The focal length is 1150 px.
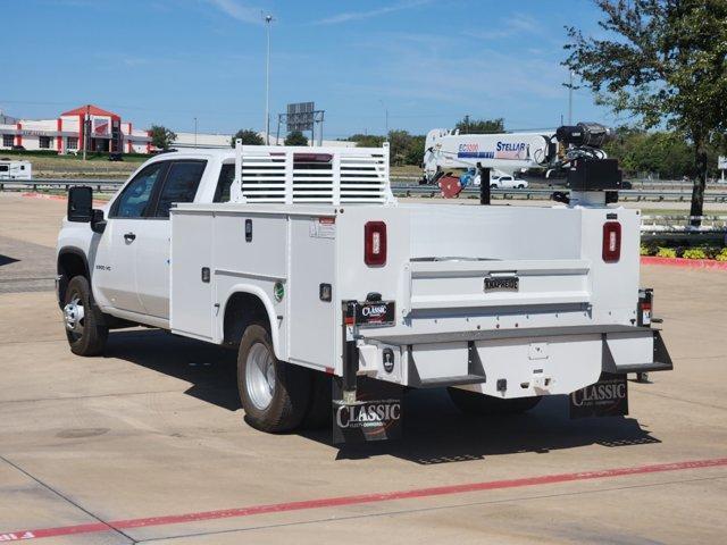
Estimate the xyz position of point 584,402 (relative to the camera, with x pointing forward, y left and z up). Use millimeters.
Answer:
(8797, -1686, -993)

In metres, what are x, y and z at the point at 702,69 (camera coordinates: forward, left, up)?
(24.30, -7.15, 4.27)

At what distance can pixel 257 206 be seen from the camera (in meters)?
8.73

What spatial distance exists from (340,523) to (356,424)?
48.8 inches

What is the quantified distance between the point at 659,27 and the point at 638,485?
22.1 metres

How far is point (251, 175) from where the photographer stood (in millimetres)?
10188

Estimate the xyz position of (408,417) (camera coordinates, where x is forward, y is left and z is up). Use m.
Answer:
(9.89, -0.39, -1.24)

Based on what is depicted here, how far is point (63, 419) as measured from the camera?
9.48 metres

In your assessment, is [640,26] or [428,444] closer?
[428,444]

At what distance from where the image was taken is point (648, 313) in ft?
29.5

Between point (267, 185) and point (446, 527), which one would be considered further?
point (267, 185)

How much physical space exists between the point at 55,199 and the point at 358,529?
1840 inches

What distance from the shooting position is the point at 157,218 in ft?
35.9

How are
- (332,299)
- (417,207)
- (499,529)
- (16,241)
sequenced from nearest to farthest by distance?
(499,529), (332,299), (417,207), (16,241)

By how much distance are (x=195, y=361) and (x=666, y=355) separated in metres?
5.61

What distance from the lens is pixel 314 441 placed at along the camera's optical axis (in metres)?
8.81

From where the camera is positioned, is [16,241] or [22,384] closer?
[22,384]

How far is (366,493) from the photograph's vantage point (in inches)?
289

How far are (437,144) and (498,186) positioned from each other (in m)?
52.6

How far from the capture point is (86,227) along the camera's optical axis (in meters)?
12.3

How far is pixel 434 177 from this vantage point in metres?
16.2

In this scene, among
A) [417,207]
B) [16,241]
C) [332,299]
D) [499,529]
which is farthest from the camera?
[16,241]

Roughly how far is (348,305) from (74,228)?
5.78 meters
